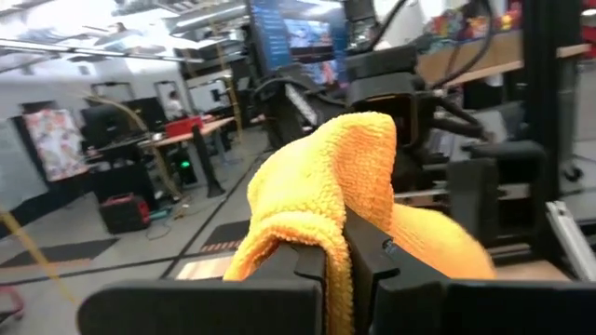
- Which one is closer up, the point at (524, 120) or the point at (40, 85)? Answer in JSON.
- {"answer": "point at (524, 120)"}
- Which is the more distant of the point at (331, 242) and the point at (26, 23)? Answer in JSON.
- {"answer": "point at (26, 23)"}
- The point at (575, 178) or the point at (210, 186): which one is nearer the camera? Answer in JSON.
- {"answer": "point at (575, 178)"}
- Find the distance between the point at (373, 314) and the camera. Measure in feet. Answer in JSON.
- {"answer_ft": 0.2}
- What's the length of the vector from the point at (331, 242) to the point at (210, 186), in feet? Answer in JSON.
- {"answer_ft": 13.9}
